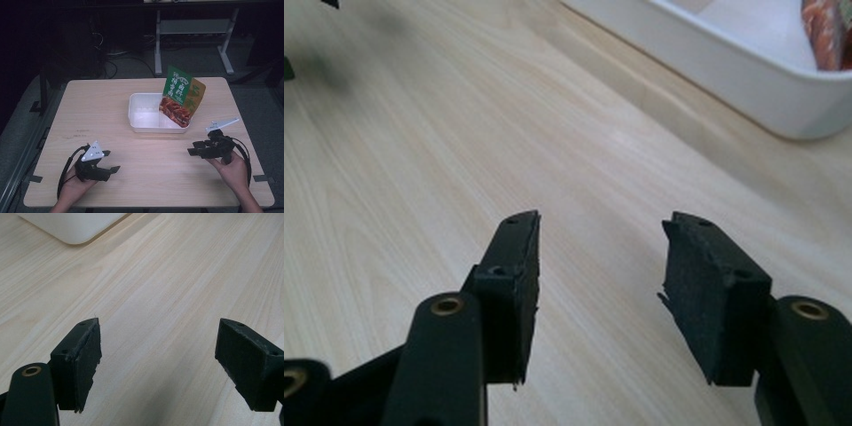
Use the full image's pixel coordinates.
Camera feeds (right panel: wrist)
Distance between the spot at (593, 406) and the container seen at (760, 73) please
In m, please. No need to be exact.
~0.15 m
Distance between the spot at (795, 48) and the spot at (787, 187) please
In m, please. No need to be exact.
~0.08 m
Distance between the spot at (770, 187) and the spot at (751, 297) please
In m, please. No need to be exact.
~0.12 m
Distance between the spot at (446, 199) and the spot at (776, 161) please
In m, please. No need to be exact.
~0.17 m
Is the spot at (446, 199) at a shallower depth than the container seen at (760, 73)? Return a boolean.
false
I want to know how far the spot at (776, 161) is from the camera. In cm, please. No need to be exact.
~18 cm
